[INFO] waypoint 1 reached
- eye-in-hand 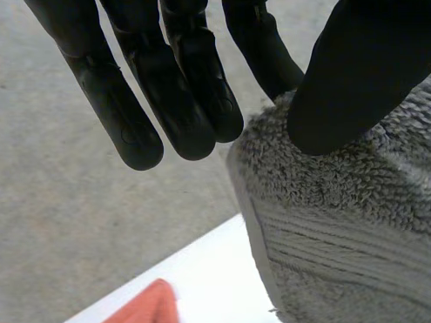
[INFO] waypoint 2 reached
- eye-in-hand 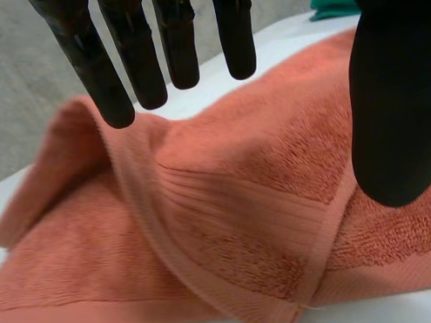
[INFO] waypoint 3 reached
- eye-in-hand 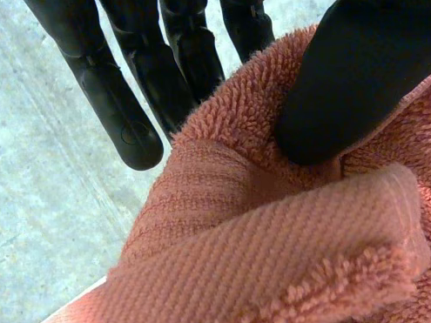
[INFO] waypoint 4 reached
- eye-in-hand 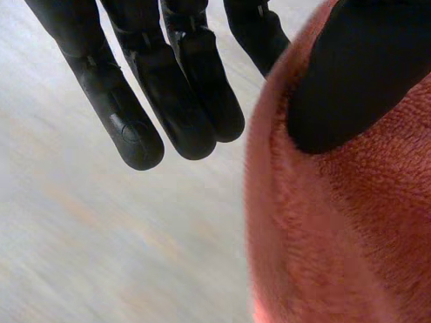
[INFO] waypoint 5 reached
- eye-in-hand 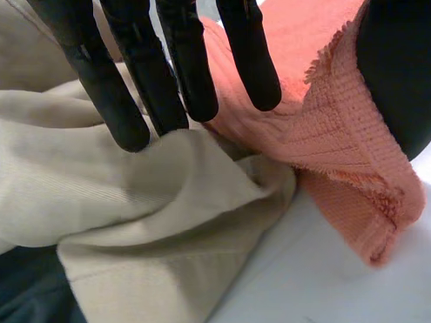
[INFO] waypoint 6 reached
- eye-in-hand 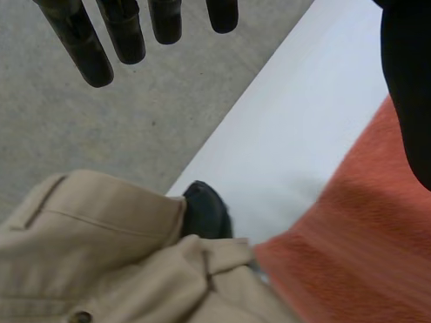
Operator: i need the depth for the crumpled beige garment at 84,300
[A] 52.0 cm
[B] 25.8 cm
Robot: [B] 25.8 cm
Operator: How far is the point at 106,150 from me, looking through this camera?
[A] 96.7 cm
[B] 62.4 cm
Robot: [B] 62.4 cm
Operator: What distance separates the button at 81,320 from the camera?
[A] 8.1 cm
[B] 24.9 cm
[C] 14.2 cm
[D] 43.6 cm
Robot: [B] 24.9 cm
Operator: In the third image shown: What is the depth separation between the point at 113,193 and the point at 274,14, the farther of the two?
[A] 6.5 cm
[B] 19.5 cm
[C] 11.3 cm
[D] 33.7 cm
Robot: [B] 19.5 cm
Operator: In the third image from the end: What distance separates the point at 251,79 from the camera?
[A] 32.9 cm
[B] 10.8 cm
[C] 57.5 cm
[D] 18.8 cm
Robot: [C] 57.5 cm
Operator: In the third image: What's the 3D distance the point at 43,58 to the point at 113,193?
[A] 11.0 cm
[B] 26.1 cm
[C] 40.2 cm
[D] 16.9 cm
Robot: [B] 26.1 cm
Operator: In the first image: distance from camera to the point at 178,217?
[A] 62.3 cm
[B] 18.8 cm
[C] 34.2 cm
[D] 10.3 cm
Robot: [A] 62.3 cm
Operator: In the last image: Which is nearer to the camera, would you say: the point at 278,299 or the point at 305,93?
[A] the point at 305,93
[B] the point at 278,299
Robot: [B] the point at 278,299
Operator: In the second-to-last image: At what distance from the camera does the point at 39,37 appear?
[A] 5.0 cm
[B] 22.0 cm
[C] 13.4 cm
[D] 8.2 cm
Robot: [B] 22.0 cm
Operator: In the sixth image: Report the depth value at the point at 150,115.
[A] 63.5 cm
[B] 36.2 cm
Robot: [A] 63.5 cm
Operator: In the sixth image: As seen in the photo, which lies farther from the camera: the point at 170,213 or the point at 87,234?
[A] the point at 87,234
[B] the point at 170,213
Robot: [B] the point at 170,213
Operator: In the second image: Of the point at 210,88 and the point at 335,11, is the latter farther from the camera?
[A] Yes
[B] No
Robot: [A] Yes
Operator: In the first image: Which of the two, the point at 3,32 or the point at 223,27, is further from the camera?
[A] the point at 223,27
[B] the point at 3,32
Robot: [A] the point at 223,27
